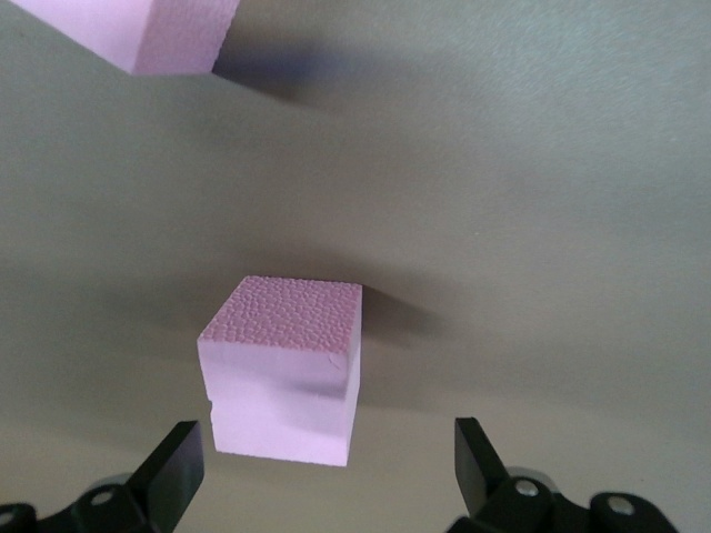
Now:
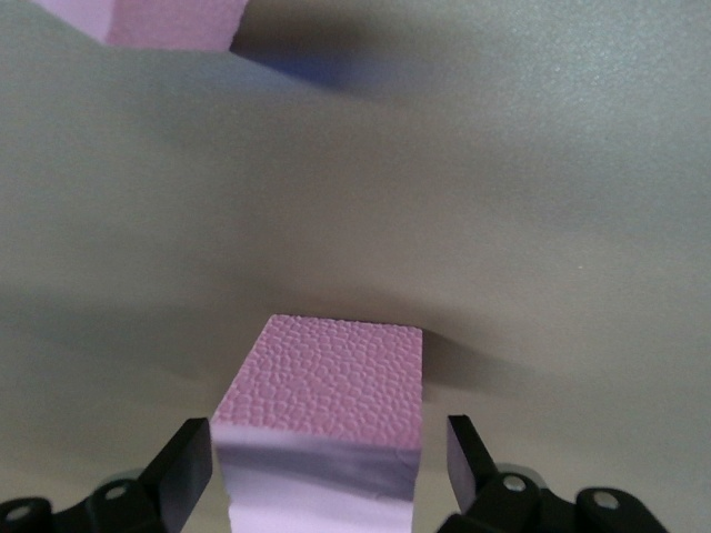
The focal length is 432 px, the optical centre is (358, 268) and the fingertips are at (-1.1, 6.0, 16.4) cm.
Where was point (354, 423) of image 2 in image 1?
[301, 340]
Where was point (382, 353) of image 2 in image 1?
[328, 300]
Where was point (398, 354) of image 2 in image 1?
[340, 300]
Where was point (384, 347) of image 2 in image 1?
[331, 296]
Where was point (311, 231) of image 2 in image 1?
[276, 208]
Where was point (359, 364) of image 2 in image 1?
[310, 306]
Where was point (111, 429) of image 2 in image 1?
[112, 382]
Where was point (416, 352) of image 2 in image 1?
[354, 299]
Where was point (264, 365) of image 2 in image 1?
[238, 307]
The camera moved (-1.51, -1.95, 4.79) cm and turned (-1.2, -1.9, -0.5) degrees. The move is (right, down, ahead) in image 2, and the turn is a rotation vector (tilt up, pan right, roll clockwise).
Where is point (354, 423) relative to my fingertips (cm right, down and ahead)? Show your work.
In image 1: (301, 340)
Lens distortion: small
With the camera's turn undone = (301, 340) rotated by (1.2, 1.9, 0.5) degrees = (315, 330)
Disparity in y = 330 - 423 = -93 px
Pixels from centre = 330 - 268 = 62 px
Depth = (focal length · move down - pixels from centre · move ahead) / disparity = (432 · (-1.95) - 62 · 4.79) / (-93) = (-842.4 - 296.98) / (-93) = -1139.38 / (-93) = 12.3 cm
Right of the camera = (x - centre x) · depth / focal length = (354 - 358) · 12.3 / 432 = -0.1 cm
Down from the camera = (y - centre y) · depth / focal length = (423 - 268) · 12.3 / 432 = 4.4 cm
Offset = (right, down, depth) - fingertips = (-0.1, 4.4, 12.3) - (-1.1, 6.0, 16.4) = (1.0, -1.6, -4.1) cm
Between the fingers? no
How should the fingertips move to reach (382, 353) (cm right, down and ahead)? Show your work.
In image 1: (328, 300)
Lens distortion: small
With the camera's turn undone = (328, 300) rotated by (1.2, 1.9, 0.5) degrees = (342, 291)
Disparity in y = 291 - 353 = -62 px
Pixels from centre = 291 - 268 = 23 px
Depth = (focal length · move down - pixels from centre · move ahead) / disparity = (432 · (-1.95) - 23 · 4.79) / (-62) = (-842.4 - 110.17) / (-62) = -952.57 / (-62) = 15.4 cm
Right of the camera = (x - centre x) · depth / focal length = (382 - 358) · 15.4 / 432 = 0.9 cm
Down from the camera = (y - centre y) · depth / focal length = (353 - 268) · 15.4 / 432 = 3.0 cm
Offset = (right, down, depth) - fingertips = (0.9, 3.0, 15.4) - (-1.1, 6.0, 16.4) = (2.0, -3.0, -1.0) cm
Between the fingers? no
